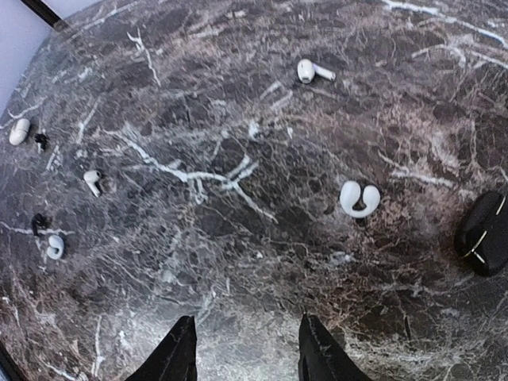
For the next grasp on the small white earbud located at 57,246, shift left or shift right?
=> left
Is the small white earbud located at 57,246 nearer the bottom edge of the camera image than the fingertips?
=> no
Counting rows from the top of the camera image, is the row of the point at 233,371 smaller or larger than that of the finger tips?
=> larger
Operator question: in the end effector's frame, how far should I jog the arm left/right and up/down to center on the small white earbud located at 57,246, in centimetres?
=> left 21 centimetres; down 8 centimetres
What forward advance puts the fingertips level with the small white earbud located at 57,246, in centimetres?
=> 14 centimetres
